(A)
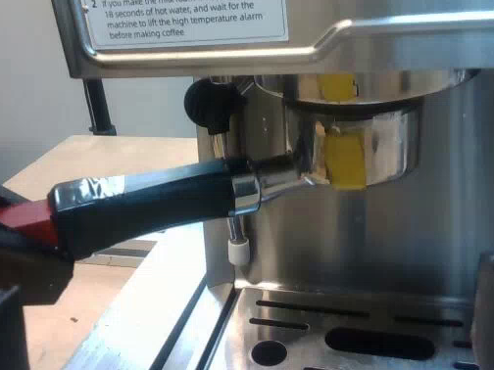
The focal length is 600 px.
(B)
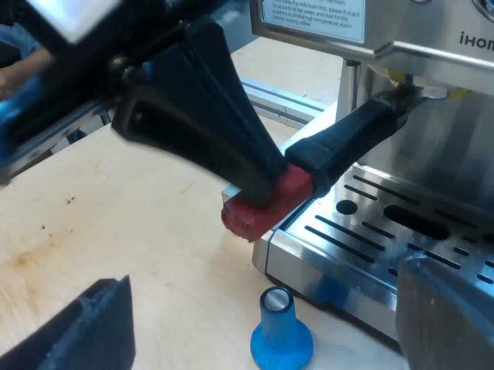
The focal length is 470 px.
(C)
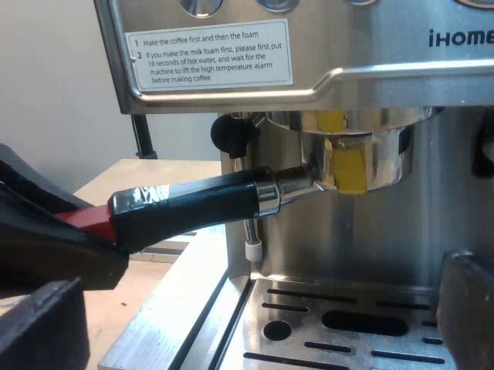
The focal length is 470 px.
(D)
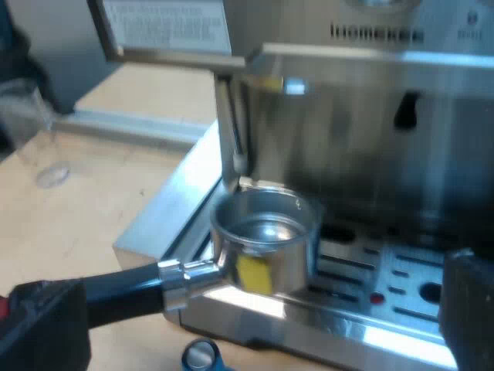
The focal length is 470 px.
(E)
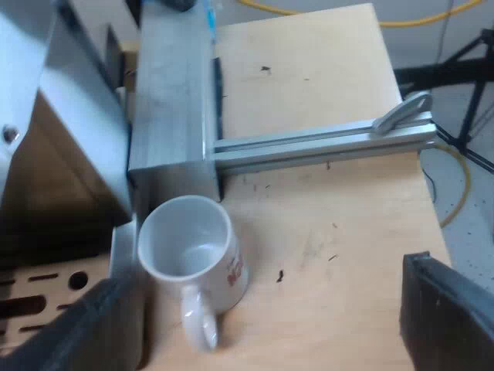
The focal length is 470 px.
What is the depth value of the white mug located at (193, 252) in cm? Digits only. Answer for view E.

47

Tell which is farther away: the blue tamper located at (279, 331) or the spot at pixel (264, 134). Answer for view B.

blue tamper located at (279, 331)

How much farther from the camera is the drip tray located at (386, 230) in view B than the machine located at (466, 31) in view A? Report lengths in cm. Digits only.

22

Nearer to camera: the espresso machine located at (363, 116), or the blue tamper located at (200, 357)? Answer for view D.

blue tamper

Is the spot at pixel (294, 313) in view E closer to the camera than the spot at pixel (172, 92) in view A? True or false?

true

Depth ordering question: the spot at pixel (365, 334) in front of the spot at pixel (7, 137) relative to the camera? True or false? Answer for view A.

true

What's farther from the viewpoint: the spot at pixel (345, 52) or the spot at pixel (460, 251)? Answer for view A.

spot at pixel (460, 251)

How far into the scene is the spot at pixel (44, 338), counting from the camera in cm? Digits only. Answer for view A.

44

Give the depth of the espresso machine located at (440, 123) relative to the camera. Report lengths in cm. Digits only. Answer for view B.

38

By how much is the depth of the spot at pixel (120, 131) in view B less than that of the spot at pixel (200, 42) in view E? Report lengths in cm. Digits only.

34

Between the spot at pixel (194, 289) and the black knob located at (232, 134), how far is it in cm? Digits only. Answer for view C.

14

